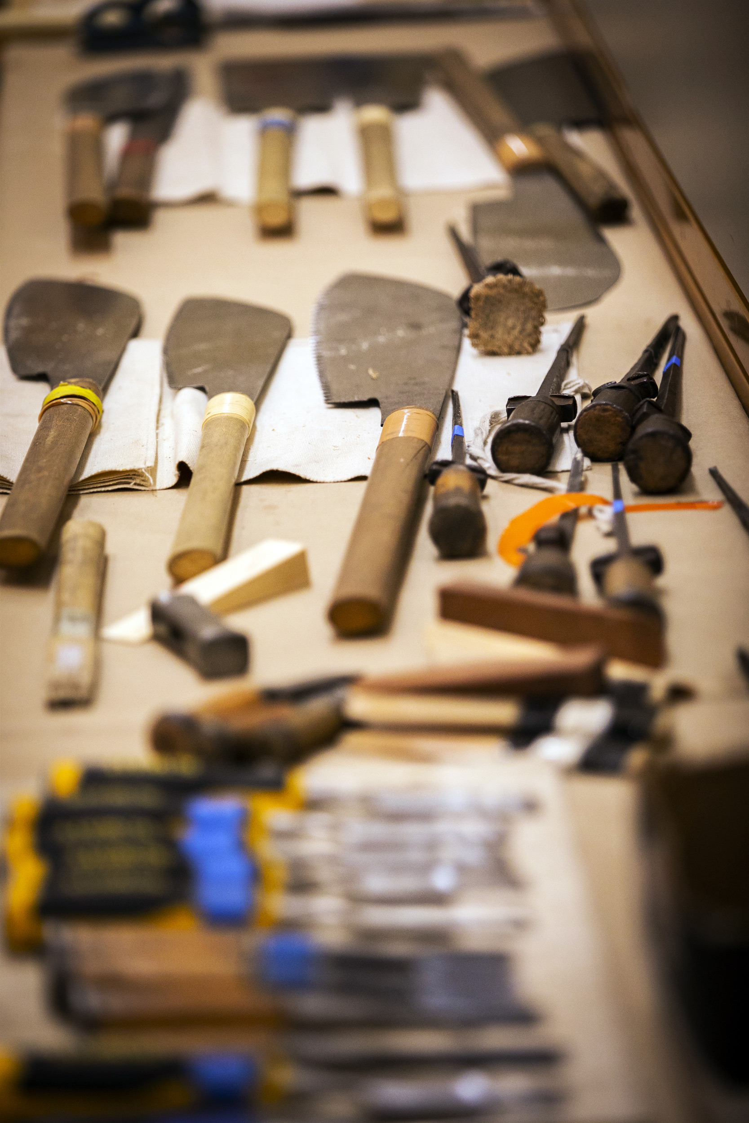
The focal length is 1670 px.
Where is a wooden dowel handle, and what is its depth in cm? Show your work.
Location: (384, 526)
Edge pixels: (353, 634), (415, 409)
Apparent size = √((415 - 353)² + (634 - 409)²) = 233 px
Physical size ≈ 20.0 cm
Depth = focal length · physical size / apparent size = 1670 · 20.0 / 233 = 143.3 cm
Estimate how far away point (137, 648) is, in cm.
137.8
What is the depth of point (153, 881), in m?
1.107
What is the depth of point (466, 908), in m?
1.118
